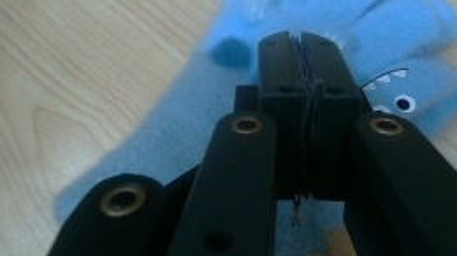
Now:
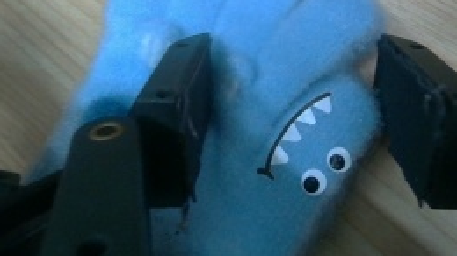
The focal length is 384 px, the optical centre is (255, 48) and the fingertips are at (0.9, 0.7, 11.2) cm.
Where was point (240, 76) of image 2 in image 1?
[340, 45]
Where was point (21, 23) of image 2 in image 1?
[139, 9]
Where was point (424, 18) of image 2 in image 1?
out of view
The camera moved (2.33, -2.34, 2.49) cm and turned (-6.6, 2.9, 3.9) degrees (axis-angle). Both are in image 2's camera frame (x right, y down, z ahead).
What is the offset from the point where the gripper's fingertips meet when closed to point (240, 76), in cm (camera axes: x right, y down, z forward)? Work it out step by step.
Same point in image 1: (340, 45)
Lens distortion: small
Corrected for the turn = (340, 45) rotated by (6.6, -2.9, -3.9) degrees = (319, -4)
Parallax in y = -4 − 76 = -80 px
Pixels from centre = -4 − 48 = -52 px
Depth = (focal length × move down − pixels from centre × move ahead) / parallax = (384 × (-2.34) − (-52) × 2.49) / (-80) = (-898.56 − (-129.48)) / (-80) = -769.08 / (-80) = 9.6 cm
Right of the camera = (x − centre x) × depth / focal length = (240 − 255) × 9.6 / 384 = -0.4 cm
Down from the camera = (y − centre y) × depth / focal length = (76 − 48) × 9.6 / 384 = 0.7 cm
From the fingertips = (right, down, depth) − fingertips = (-0.4, 0.7, 9.6) − (0.9, 0.7, 11.2) = (-1.3, 0.0, -1.6) cm
If I closed now, would that point be between the fingertips? yes
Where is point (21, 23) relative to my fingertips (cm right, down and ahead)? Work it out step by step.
Same point in image 1: (139, 9)
Lens distortion: small
Corrected for the turn = (139, 9) rotated by (6.6, -2.9, -3.9) degrees = (111, -28)
Parallax in x = 111 − 21 = 90 px
Pixels from centre = 111 − 255 = -144 px
Depth = (focal length × move right − pixels from centre × move ahead) / parallax = (384 × 2.33 − (-144) × 2.49) / 90 = (894.72 − (-358.56)) / 90 = 1253.28 / 90 = 13.9 cm
Right of the camera = (x − centre x) × depth / focal length = (21 − 255) × 13.9 / 384 = -8.5 cm
Down from the camera = (y − centre y) × depth / focal length = (23 − 48) × 13.9 / 384 = -0.9 cm
From the fingertips = (right, down, depth) − fingertips = (-8.5, -0.9, 13.9) − (0.9, 0.7, 11.2) = (-9.4, -1.6, 2.7) cm
If I closed now, would that point be between the fingertips? no
